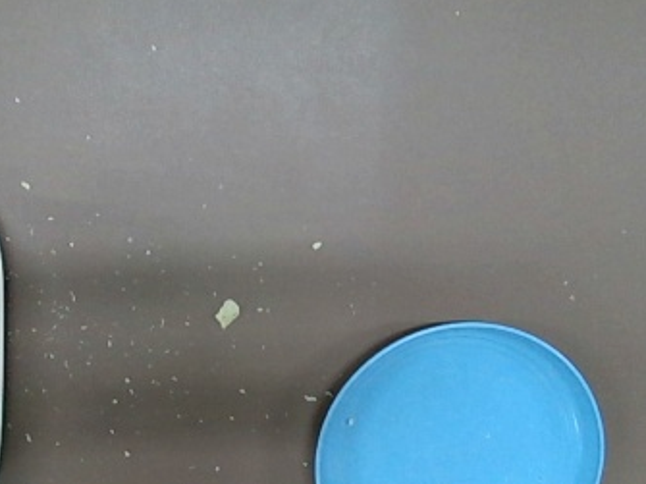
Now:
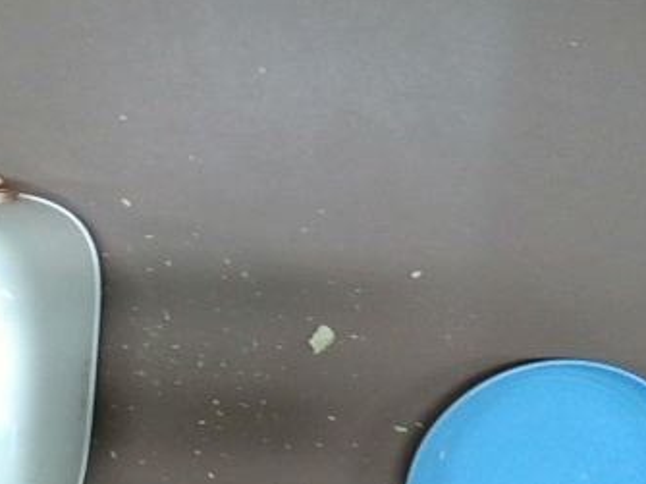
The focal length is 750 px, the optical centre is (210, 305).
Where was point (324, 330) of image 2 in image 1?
[230, 305]
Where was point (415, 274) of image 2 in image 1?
[316, 245]
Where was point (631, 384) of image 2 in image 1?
[527, 344]
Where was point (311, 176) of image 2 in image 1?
[209, 152]
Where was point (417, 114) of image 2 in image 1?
[309, 87]
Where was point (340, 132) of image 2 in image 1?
[235, 107]
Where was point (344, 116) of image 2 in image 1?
[238, 91]
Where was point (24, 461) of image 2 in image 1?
out of view
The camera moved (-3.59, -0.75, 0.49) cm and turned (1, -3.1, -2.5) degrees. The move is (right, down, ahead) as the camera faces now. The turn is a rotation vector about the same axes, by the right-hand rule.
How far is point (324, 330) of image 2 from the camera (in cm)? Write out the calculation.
Same point in image 1: (230, 305)
Lens distortion: small
Without the rotation = (230, 305) rotated by (-1, 3.1, 2.5) degrees = (270, 320)
Shift in x = 270 - 324 = -54 px
Pixels from centre = 270 - 210 = 60 px
Depth = (focal length * move right - pixels from centre * move ahead) / shift = (750 * (-3.59) - 60 * 0.49) / (-54) = (-2692.5 - 29.4) / (-54) = -2721.9 / (-54) = 50.4 cm
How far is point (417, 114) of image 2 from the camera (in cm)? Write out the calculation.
Same point in image 1: (309, 87)
Lens distortion: small
Without the rotation = (309, 87) rotated by (-1, 3.1, 2.5) degrees = (359, 105)
Shift in x = 359 - 417 = -58 px
Pixels from centre = 359 - 210 = 149 px
Depth = (focal length * move right - pixels from centre * move ahead) / shift = (750 * (-3.59) - 149 * 0.49) / (-58) = (-2692.5 - 73.01) / (-58) = -2765.51 / (-58) = 47.7 cm
